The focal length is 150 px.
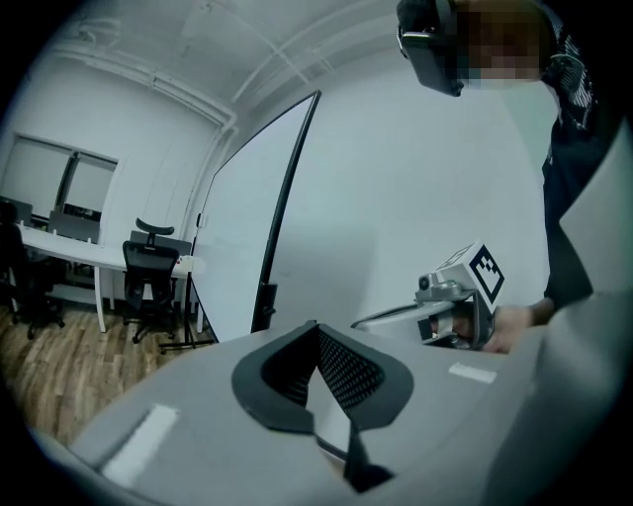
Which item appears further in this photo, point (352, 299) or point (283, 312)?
point (283, 312)

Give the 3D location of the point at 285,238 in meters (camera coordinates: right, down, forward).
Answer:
(-0.218, -0.091, 1.050)

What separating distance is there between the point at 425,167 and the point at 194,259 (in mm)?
1677

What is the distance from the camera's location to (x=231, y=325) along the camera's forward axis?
39.1cm

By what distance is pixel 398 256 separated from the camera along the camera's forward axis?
0.614m

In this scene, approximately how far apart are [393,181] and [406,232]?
284 mm

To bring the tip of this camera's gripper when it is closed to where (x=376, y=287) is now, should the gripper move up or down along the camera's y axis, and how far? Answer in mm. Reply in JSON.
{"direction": "down", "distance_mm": 112}

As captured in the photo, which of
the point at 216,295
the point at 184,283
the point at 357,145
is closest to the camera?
the point at 216,295

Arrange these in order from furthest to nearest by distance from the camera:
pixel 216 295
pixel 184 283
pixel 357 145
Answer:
1. pixel 184 283
2. pixel 357 145
3. pixel 216 295

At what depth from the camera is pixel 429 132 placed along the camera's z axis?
56.9 cm

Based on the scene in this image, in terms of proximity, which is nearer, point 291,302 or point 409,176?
point 409,176

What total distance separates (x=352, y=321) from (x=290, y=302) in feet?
1.395

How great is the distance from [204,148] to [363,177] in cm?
263.8

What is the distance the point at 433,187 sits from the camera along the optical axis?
55.4 centimetres

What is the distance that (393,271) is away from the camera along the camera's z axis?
2.019ft

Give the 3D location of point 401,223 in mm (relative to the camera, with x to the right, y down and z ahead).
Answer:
(394, -127, 627)

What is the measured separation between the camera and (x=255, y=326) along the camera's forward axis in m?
0.311

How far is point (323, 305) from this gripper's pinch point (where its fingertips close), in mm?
716

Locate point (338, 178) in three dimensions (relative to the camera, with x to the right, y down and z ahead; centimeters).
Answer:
(14.4, -45.8, 87.1)

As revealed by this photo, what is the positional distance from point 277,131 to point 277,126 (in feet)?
0.171

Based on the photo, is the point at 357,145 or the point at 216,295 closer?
the point at 216,295

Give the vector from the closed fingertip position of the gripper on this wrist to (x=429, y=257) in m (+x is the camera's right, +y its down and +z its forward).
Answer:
(0.469, -0.028, 0.424)

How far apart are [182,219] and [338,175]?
2.359m

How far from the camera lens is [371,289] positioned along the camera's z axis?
25.85 inches

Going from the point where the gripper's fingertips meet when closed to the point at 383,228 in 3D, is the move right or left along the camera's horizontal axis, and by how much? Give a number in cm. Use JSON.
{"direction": "right", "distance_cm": 31.5}

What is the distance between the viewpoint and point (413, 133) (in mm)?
623

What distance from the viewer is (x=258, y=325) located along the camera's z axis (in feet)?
1.024
